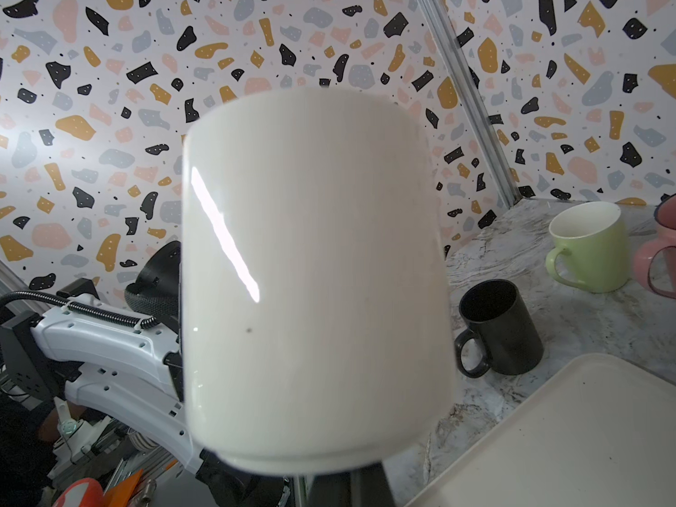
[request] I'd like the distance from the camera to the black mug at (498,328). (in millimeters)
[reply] 382
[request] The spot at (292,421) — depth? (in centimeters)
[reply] 6.4
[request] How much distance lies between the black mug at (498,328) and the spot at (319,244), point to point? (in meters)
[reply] 0.387
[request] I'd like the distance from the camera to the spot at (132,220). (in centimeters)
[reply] 66.6
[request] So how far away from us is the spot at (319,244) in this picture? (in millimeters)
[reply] 68
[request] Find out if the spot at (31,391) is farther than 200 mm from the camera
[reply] yes
